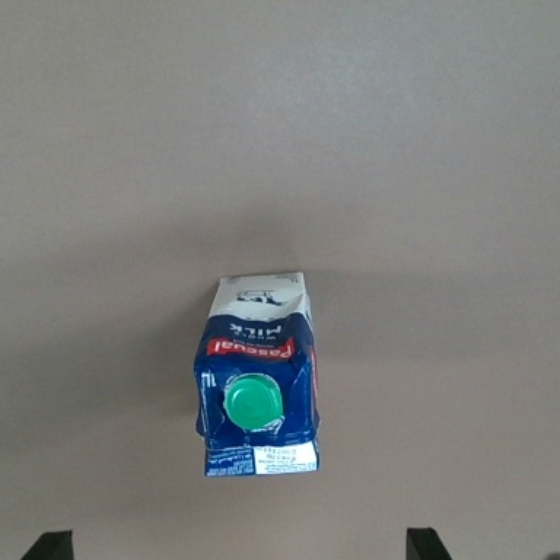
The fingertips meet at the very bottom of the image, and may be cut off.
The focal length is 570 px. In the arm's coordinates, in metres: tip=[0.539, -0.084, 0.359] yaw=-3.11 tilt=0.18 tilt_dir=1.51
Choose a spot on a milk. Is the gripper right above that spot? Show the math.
Milk: pixel (257, 397)
Going straight down, the gripper lands at: (264, 313)
Gap right in the picture ≈ -0.002 m
Gap up in the picture ≈ -0.023 m
Picture right, in the arm's axes = (cos(yaw), sin(yaw)) = (cos(-3.11), sin(-3.11)) = (-1.000, -0.032)
Picture up, in the arm's axes = (-sin(yaw), cos(yaw)) = (0.032, -1.000)
Move = gap right × picture right + gap up × picture up = -0.002 × (-1.000, -0.032) + (-0.023) × (0.032, -1.000) = (0.001, 0.023) m
New position = tip + move = (0.539, -0.084) + (0.001, 0.023) = (0.540, -0.061) m
Length of the move = √(0.001² + 0.023²) = 0.023 m
Lined up (within 0.02 m)? 0.023 ≥ 0.02, so no
